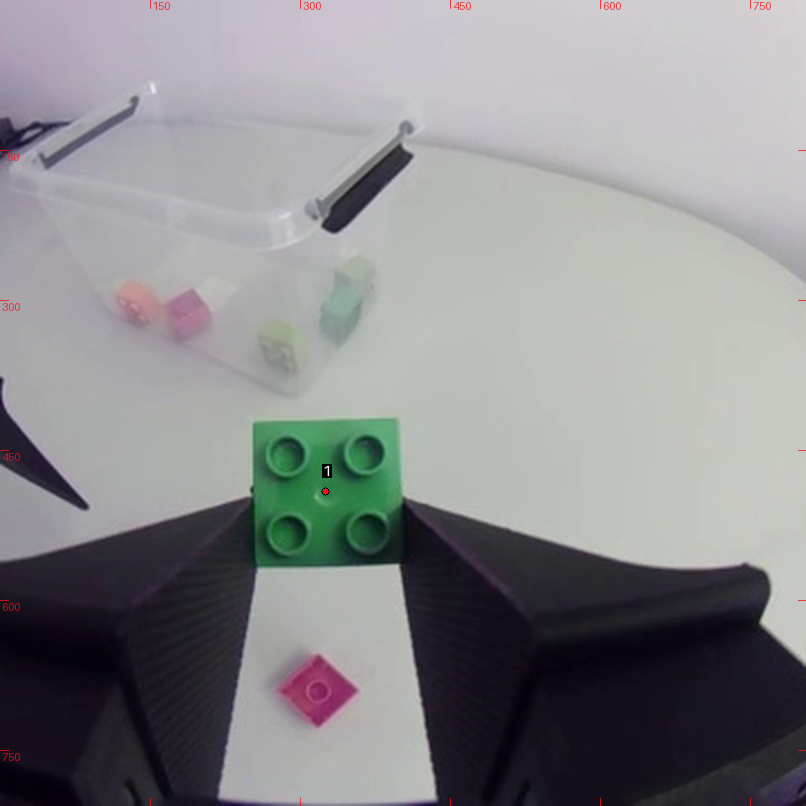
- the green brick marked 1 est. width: 33 millimetres.
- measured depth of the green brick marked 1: 108 millimetres.
